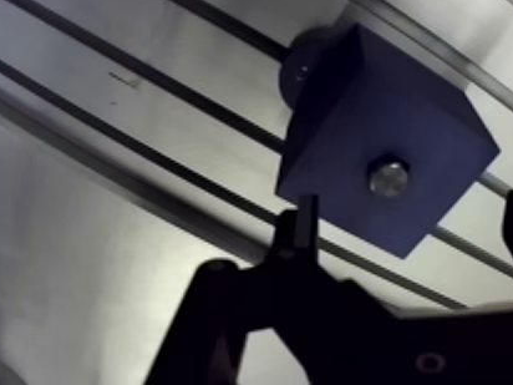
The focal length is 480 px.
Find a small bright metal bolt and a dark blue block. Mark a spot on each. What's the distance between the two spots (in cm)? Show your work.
Small bright metal bolt: at (389, 171), depth ≈ 20.8 cm
Dark blue block: at (380, 109), depth ≈ 19.7 cm
Difference across the image ≈ 2.7 cm
Depth difference = 20.8 − 19.7 = 1.1 cm
Straight-line distance = √(difference across the image² + depth difference²) = √(2.7² + 1.1²) = 2.9 cm
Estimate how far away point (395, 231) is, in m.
0.23
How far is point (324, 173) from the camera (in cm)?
21.2
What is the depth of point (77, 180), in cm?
28.6
